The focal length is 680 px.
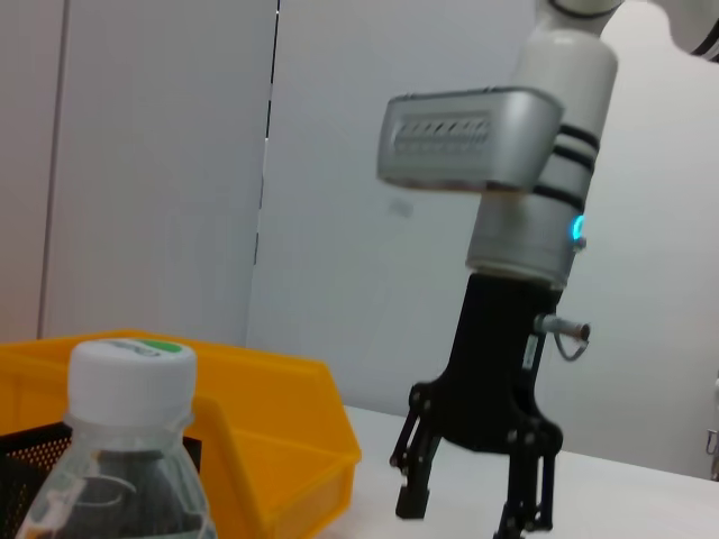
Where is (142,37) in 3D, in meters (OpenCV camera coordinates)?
(-0.192, -0.215, 0.631)

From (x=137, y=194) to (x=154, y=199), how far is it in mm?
30

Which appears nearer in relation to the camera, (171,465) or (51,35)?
(171,465)

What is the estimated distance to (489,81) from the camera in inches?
32.78

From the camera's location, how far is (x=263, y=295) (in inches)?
36.12

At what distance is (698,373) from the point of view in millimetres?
2391

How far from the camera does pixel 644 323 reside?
2445 millimetres

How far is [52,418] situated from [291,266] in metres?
0.514

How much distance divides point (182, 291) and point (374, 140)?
311 millimetres

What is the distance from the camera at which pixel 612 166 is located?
246.4cm

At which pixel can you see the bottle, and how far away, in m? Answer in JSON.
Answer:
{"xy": [117, 449], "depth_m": 0.170}

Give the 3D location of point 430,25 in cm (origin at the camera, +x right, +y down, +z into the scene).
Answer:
(9.8, -30.7, 85.4)

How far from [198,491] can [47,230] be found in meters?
0.416

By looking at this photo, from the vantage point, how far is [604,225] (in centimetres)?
248.1

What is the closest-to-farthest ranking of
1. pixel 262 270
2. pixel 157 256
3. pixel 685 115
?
pixel 157 256 → pixel 262 270 → pixel 685 115

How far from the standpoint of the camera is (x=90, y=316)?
603 mm

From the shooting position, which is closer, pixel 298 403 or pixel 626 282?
pixel 298 403

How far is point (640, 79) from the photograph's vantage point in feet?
7.947
